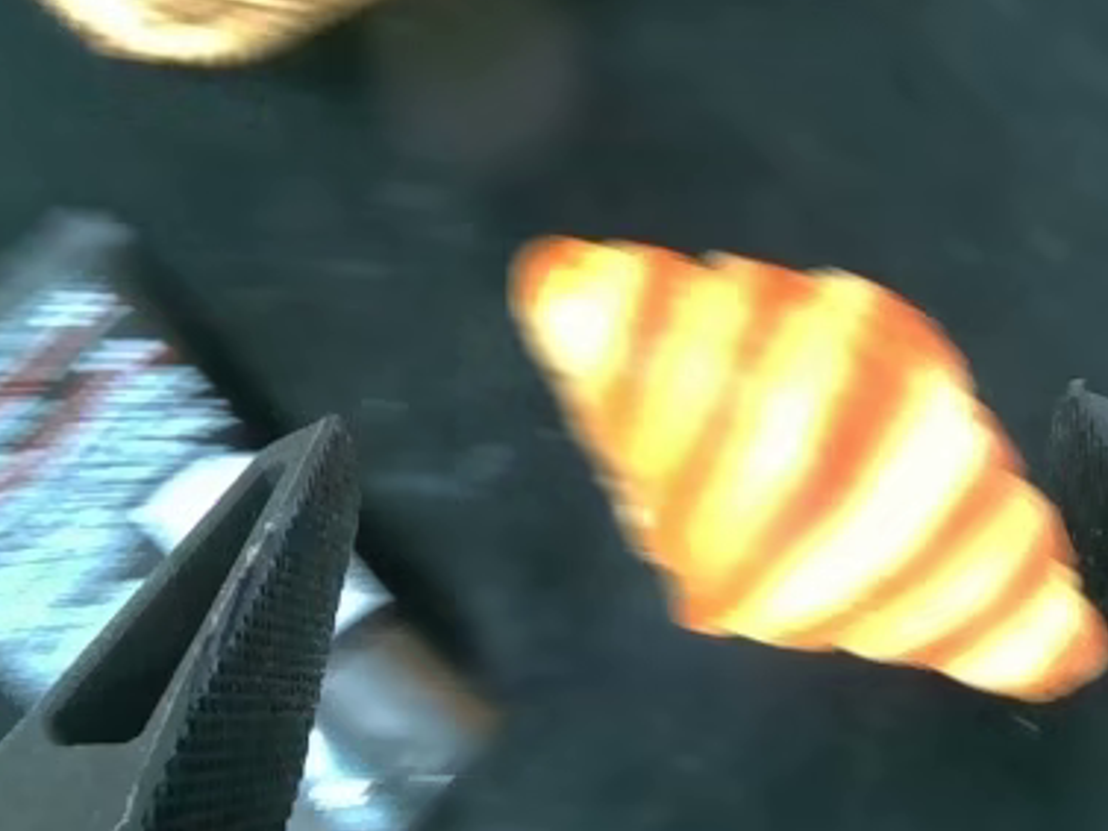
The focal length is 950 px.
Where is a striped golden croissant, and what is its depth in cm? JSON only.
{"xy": [836, 515], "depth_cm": 18.1}
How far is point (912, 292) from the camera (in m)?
0.24
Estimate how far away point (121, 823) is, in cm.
6.8
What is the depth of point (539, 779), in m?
0.20
